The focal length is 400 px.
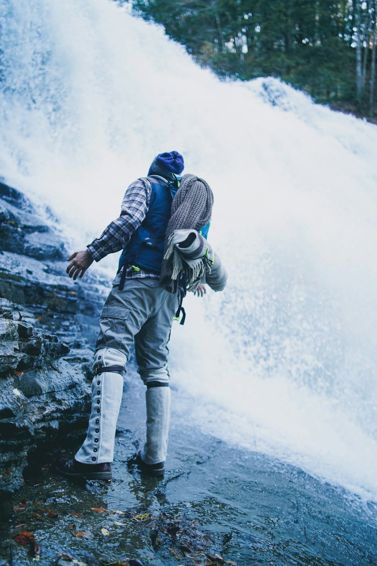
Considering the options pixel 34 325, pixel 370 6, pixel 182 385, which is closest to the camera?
pixel 34 325

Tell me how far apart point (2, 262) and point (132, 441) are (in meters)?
2.97

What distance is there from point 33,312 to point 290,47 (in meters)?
20.4

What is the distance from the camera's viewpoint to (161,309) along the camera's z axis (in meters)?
2.56

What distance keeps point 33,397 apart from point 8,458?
1.56 ft

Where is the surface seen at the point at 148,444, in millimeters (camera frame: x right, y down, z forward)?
(-257, 1031, 2527)

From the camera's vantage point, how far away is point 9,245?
546 cm

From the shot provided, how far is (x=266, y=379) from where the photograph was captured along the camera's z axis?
5305mm

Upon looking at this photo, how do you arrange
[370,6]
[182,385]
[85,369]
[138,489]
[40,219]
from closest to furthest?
[138,489]
[85,369]
[182,385]
[40,219]
[370,6]

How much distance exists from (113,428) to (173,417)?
5.82ft

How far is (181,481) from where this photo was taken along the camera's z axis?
2.54 meters

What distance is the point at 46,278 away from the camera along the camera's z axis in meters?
5.06

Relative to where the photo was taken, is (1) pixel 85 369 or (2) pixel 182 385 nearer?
(1) pixel 85 369

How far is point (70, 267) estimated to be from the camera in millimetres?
2307

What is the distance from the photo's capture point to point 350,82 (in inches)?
714

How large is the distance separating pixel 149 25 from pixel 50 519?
66.4 feet

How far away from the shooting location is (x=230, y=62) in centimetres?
1869

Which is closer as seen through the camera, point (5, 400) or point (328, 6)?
point (5, 400)

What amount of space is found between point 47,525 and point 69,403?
1.00 meters

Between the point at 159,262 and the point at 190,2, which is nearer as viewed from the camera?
the point at 159,262

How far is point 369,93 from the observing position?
705 inches

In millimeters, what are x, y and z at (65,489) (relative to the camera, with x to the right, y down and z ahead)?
(-631, 1054, 2021)

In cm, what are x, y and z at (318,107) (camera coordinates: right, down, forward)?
(489, -660, 1484)
